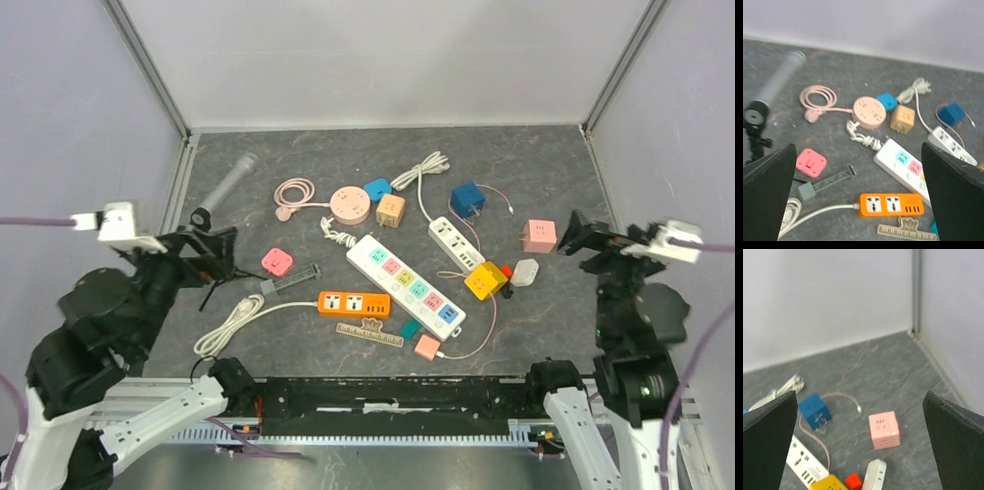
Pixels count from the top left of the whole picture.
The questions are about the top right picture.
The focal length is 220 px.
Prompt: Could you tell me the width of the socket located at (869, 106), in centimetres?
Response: It's about 10.5 cm across.

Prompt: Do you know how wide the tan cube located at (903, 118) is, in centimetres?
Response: Around 6.7 cm, I'd say.

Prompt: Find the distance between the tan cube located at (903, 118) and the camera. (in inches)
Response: 24.8 in, roughly.

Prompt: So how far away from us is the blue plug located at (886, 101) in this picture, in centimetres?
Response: That's 70.2 cm.

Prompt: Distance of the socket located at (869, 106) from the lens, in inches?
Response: 25.8 in or so.

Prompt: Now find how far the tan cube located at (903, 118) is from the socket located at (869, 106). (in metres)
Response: My estimate is 0.107 m.

